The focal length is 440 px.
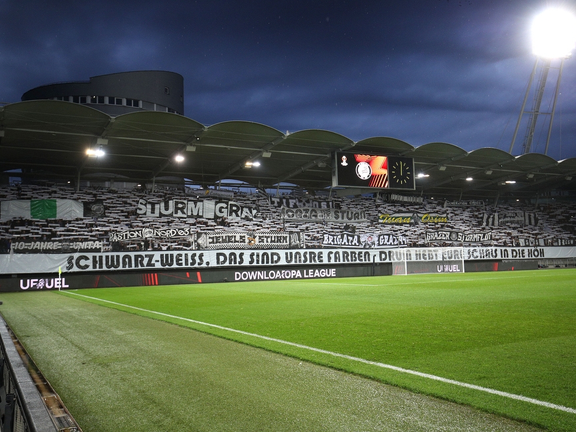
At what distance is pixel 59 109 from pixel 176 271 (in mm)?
11535

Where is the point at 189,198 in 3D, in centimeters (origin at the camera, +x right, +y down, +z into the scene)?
(-772, -138, 3495)

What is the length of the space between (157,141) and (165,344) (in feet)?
72.1

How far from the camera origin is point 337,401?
160 inches

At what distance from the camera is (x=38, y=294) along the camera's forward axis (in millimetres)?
20952

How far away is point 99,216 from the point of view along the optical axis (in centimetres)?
3163

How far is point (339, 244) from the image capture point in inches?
1415

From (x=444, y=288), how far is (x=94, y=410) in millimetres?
15345

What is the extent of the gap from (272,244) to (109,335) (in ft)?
77.3

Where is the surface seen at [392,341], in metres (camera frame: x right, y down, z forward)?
(1.60, 1.92, 6.81)

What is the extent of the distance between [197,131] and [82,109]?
618cm

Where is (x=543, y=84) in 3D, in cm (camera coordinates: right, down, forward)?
(2403, -1239, 4166)

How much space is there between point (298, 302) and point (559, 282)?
39.3ft

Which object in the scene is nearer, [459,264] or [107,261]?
[107,261]

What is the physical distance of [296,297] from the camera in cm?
1521

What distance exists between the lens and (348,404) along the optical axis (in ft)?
13.1

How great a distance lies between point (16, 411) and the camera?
2590mm

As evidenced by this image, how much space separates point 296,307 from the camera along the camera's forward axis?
39.7 ft

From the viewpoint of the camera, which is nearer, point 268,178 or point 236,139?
point 236,139

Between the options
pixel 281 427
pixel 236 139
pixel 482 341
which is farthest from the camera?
pixel 236 139

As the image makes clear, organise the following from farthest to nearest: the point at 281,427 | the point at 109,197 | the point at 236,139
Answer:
the point at 109,197
the point at 236,139
the point at 281,427

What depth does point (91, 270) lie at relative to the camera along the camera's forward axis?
26.2m

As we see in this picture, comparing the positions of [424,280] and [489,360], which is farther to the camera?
[424,280]
